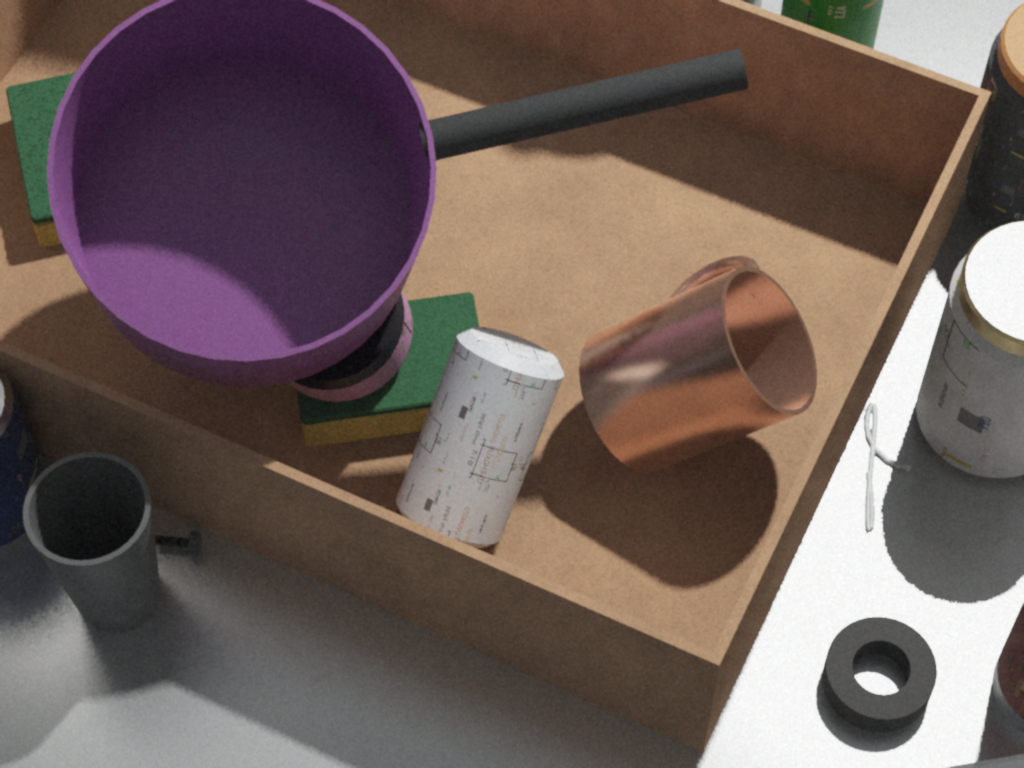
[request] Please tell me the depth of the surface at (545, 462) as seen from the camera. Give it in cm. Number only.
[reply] 132
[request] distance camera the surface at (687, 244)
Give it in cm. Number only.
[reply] 140
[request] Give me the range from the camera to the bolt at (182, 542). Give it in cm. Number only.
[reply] 129
